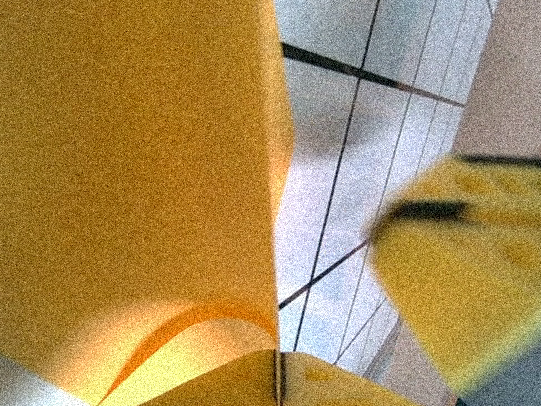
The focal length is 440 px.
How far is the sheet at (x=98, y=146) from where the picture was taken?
Approx. 3.2 in
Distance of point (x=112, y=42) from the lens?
Approx. 3.0 in
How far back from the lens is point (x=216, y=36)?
Approx. 3.8 in
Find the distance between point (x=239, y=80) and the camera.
Approx. 4.3 in
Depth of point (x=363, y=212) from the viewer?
Approx. 10.3 in
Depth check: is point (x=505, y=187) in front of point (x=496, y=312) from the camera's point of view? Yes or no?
No
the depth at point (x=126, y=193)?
Approx. 3.5 in
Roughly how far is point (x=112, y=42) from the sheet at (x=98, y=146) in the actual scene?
Approx. 0.7 in
